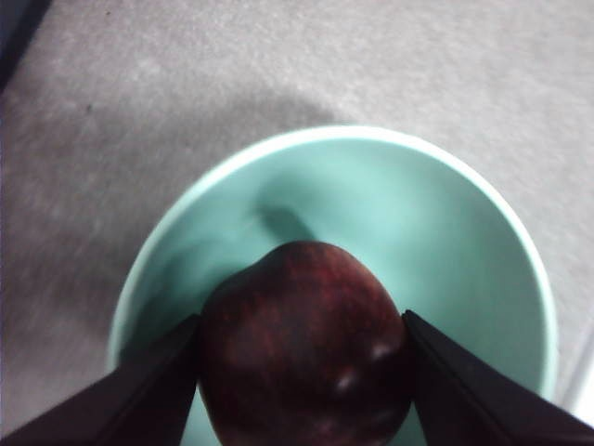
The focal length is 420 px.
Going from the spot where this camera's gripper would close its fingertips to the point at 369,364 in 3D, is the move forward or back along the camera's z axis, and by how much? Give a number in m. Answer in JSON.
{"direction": "back", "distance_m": 0.023}

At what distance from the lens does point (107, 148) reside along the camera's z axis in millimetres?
155

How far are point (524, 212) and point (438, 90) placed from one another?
65 millimetres

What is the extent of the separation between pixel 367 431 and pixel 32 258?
12.9 centimetres

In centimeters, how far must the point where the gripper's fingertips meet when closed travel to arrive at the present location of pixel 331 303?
2.3

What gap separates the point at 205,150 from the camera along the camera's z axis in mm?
161

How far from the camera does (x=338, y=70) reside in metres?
0.17

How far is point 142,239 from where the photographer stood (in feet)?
0.52

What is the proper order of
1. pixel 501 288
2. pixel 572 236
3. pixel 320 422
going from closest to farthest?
pixel 320 422, pixel 501 288, pixel 572 236

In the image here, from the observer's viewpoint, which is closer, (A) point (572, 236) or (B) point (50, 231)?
(B) point (50, 231)

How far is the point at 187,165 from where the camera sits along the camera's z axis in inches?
6.28

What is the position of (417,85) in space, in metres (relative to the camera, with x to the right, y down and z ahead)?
(0.047, -0.057, 0.174)

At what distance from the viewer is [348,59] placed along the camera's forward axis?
0.17m

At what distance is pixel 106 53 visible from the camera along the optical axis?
0.15 meters

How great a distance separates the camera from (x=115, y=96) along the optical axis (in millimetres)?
155

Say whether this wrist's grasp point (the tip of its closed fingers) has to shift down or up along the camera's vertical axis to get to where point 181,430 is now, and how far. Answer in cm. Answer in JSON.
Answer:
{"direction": "down", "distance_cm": 2.2}

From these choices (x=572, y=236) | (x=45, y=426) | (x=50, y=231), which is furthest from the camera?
(x=572, y=236)

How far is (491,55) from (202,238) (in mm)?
143

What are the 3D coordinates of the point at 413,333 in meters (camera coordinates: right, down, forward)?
(0.028, 0.028, 0.108)

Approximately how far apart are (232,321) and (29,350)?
3.75 inches

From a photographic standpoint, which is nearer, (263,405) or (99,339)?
(263,405)

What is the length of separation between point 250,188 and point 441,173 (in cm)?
5.6

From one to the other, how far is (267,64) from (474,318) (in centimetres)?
11.9

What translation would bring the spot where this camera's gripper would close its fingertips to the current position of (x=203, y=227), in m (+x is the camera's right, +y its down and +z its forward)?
(-0.032, -0.029, 0.005)

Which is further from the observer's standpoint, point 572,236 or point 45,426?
point 572,236

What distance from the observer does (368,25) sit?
170 millimetres

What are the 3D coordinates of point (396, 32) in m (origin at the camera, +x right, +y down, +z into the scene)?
(0.038, -0.078, 0.172)
